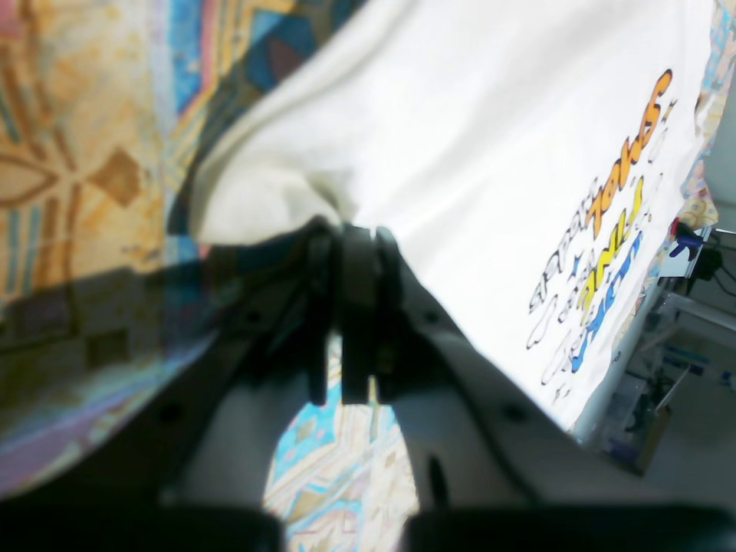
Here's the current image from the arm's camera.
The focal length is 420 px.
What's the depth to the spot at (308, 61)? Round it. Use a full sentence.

The camera is separated from the spot at (308, 61) by 9 centimeters.

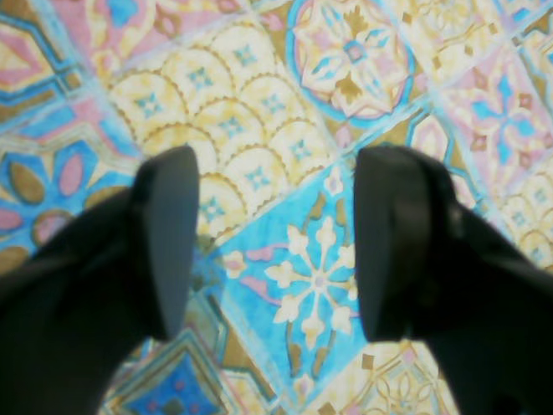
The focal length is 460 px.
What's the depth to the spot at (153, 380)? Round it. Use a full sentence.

The camera is separated from the spot at (153, 380) by 19 centimeters.

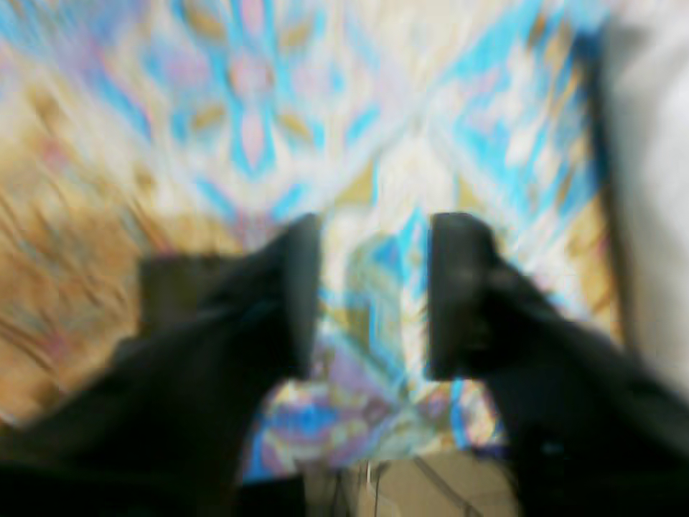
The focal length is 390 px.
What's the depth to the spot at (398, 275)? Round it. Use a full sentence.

The camera is separated from the spot at (398, 275) by 15 centimeters.

